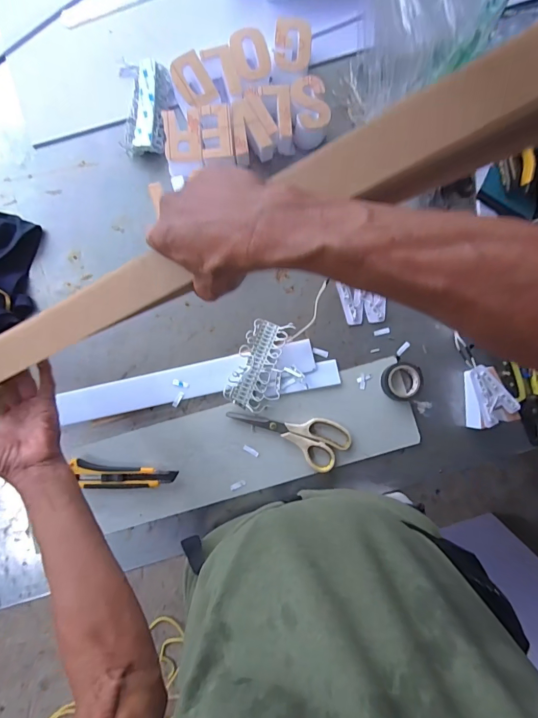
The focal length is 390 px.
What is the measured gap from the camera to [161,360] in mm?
615

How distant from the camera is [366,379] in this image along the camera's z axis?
2.024ft

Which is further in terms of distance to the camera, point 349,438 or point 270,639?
point 349,438

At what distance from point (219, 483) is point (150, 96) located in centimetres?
61.8

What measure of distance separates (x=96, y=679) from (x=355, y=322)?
53.7cm

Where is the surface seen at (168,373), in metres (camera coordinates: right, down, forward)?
(-0.159, 0.024, 0.609)

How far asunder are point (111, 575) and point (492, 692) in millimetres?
353

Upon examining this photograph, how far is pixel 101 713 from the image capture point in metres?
0.315

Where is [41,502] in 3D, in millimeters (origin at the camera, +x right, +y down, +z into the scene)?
(-243, 153, 407)

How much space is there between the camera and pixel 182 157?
60.1cm

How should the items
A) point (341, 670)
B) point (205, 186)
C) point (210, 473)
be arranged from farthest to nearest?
point (210, 473) > point (205, 186) > point (341, 670)

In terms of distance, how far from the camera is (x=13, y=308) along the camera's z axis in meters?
0.595

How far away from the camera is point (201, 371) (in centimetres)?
60.6

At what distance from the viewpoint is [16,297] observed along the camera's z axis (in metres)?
0.600

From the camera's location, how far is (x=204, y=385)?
23.68 inches

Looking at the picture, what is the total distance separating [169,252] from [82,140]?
50.7 cm

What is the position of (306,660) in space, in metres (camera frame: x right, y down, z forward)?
(0.025, 0.203, 0.259)

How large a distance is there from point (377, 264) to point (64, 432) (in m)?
0.549

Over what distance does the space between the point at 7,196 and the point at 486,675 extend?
2.671 ft

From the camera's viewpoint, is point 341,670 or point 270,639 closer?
point 341,670

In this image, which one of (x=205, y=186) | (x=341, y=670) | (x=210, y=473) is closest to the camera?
(x=341, y=670)

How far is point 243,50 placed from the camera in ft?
2.036

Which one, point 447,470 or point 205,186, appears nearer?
point 205,186
